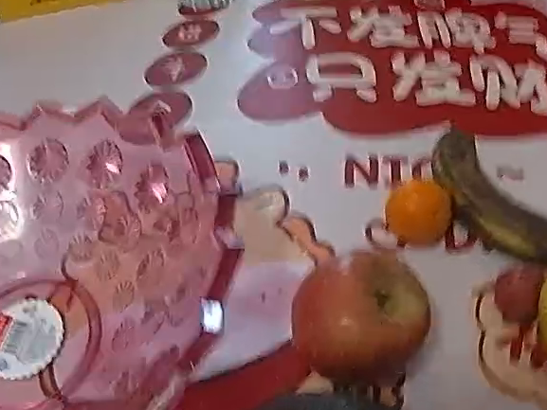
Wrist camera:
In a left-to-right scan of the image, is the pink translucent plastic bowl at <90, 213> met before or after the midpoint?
before
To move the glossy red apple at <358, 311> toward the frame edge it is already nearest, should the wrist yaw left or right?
left
